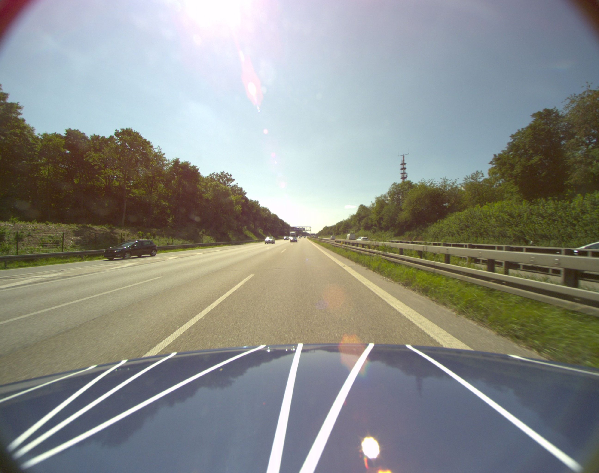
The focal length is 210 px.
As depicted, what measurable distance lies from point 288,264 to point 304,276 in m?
3.71

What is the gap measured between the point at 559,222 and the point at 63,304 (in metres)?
37.0

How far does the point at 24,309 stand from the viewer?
5266 mm

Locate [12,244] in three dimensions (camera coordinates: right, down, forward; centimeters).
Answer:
(-2313, 46, 1687)

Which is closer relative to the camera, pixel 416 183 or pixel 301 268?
pixel 301 268

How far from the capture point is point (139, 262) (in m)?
15.4

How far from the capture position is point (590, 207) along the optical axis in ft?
66.7

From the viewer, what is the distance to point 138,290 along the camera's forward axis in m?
7.00

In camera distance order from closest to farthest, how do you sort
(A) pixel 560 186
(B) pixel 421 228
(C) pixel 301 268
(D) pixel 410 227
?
(C) pixel 301 268
(A) pixel 560 186
(B) pixel 421 228
(D) pixel 410 227

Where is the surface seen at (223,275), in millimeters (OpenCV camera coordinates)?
(-3361, 1594, 9116)

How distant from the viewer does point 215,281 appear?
26.1 ft

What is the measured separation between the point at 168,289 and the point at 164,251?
72.3 feet

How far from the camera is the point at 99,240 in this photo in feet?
75.4

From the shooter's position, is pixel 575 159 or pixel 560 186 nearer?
pixel 575 159

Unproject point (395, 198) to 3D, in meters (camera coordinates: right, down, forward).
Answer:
(28.83, -12.24, 63.57)

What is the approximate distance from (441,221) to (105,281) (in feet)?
178

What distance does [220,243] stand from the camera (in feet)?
128

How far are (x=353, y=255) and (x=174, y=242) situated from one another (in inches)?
1089

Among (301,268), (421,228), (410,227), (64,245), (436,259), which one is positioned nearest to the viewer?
(436,259)

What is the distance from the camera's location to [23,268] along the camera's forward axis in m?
13.4

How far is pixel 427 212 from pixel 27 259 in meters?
58.6

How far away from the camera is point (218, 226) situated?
5733 centimetres
